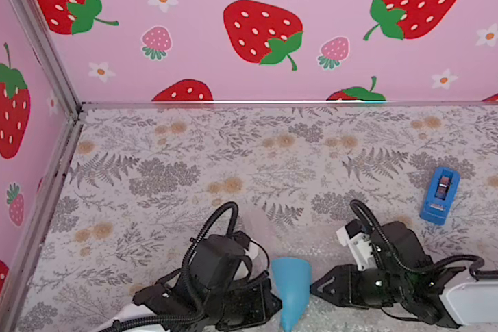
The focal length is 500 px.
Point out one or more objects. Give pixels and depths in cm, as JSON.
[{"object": "blue tape dispenser", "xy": [442, 189], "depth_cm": 102.6}]
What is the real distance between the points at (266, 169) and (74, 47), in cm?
51.8
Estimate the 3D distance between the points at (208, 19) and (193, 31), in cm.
5.1
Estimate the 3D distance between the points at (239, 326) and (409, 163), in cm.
56.4
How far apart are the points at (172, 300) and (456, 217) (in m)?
0.642
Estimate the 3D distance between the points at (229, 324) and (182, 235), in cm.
31.5
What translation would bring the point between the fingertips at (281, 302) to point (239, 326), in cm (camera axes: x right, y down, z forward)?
-6.4, 1.3, -7.6
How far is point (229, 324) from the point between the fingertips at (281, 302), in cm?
13.2
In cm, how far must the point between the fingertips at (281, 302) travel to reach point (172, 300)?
24.9
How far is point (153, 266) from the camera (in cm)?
97.1
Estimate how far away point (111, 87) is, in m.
1.233
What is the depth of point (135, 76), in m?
1.210
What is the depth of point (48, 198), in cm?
111.4
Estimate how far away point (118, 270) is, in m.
0.965
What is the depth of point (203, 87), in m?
1.237
